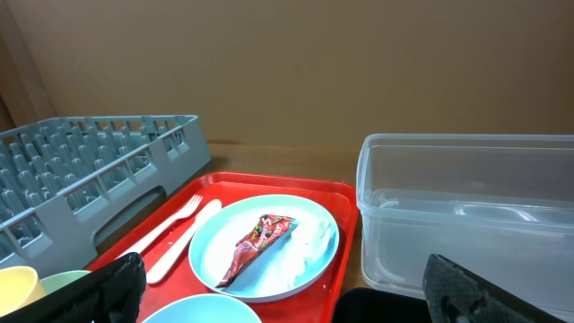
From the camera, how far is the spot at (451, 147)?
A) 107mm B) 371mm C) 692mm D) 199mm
B
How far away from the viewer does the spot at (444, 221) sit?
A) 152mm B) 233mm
B
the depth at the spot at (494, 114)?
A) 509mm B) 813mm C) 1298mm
A
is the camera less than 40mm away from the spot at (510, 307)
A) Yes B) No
B
